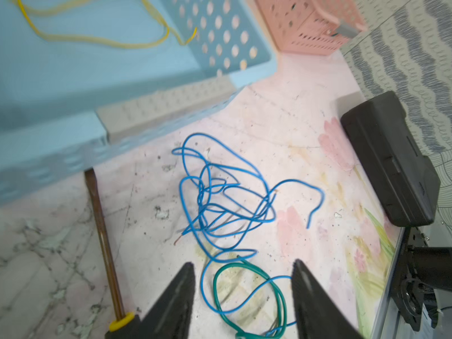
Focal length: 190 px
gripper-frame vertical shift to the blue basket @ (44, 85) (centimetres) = up 7.4
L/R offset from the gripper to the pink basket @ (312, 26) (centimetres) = right 10.7
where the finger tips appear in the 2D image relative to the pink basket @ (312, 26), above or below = below
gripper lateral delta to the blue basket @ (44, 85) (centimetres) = left 14.3
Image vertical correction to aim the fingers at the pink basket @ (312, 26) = up
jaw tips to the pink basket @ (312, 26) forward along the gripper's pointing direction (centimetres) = 29.3
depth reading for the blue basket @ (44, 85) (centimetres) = 13.6
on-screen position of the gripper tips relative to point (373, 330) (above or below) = above
